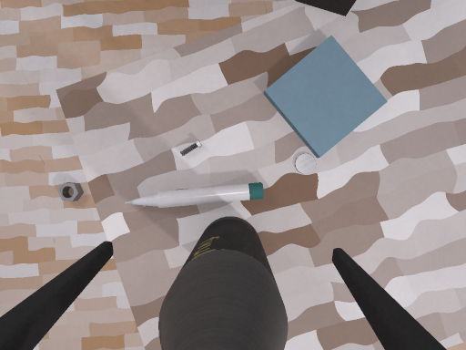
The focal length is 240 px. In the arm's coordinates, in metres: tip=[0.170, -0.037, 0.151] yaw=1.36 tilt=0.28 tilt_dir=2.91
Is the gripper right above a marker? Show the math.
Marker: pixel (202, 195)
Going straight down, the gripper lands at: (229, 211)
Error right in the picture ~ -0.023 m
Error up in the picture ~ 0.016 m
Picture right, in the arm's axes = (cos(yaw), sin(yaw)) = (cos(1.36), sin(1.36)) = (0.209, 0.978)
Picture up, in the arm's axes = (-sin(yaw), cos(yaw)) = (-0.978, 0.209)
Move = error right * picture right + error up * picture up = -0.023 * (0.209, 0.978) + 0.016 * (-0.978, 0.209) = (-0.020, -0.019) m
New position = tip + move = (0.170, -0.037) + (-0.020, -0.019) = (0.150, -0.056) m
Length of the move = sqrt((-0.020)**2 + (-0.019)**2) = 0.028 m
Lined up (within 0.02 m)? 0.028 >= 0.02, so no
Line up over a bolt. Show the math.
Bolt: pixel (191, 148)
Going straight down, the gripper lands at: (229, 211)
Error right in the picture ~ -0.035 m
Error up in the picture ~ 0.057 m
Picture right, in the arm's axes = (cos(yaw), sin(yaw)) = (cos(1.36), sin(1.36)) = (0.209, 0.978)
Picture up, in the arm's axes = (-sin(yaw), cos(yaw)) = (-0.978, 0.209)
Move = error right * picture right + error up * picture up = -0.035 * (0.209, 0.978) + 0.057 * (-0.978, 0.209) = (-0.063, -0.022) m
New position = tip + move = (0.170, -0.037) + (-0.063, -0.022) = (0.107, -0.059) m
Length of the move = sqrt((-0.063)**2 + (-0.022)**2) = 0.067 m
Lined up before moving (within 0.02 m)? 0.067 >= 0.02, so no
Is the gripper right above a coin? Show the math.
Coin: pixel (305, 163)
Going straight down, the gripper lands at: (229, 211)
Error right in the picture ~ 0.068 m
Error up in the picture ~ 0.045 m
Picture right, in the arm's axes = (cos(yaw), sin(yaw)) = (cos(1.36), sin(1.36)) = (0.209, 0.978)
Picture up, in the arm's axes = (-sin(yaw), cos(yaw)) = (-0.978, 0.209)
Move = error right * picture right + error up * picture up = 0.068 * (0.209, 0.978) + 0.045 * (-0.978, 0.209) = (-0.030, 0.076) m
New position = tip + move = (0.170, -0.037) + (-0.030, 0.076) = (0.140, 0.039) m
Length of the move = sqrt((-0.030)**2 + 0.076**2) = 0.082 m
Lined up (within 0.02 m)? 0.082 >= 0.02, so no
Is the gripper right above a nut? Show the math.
Nut: pixel (65, 193)
Going straight down, the gripper lands at: (229, 211)
Error right in the picture ~ -0.149 m
Error up in the picture ~ 0.013 m
Picture right, in the arm's axes = (cos(yaw), sin(yaw)) = (cos(1.36), sin(1.36)) = (0.209, 0.978)
Picture up, in the arm's axes = (-sin(yaw), cos(yaw)) = (-0.978, 0.209)
Move = error right * picture right + error up * picture up = -0.149 * (0.209, 0.978) + 0.013 * (-0.978, 0.209) = (-0.044, -0.143) m
New position = tip + move = (0.170, -0.037) + (-0.044, -0.143) = (0.126, -0.180) m
Length of the move = sqrt((-0.044)**2 + (-0.143)**2) = 0.150 m
Lined up (within 0.02 m)? 0.150 >= 0.02, so no
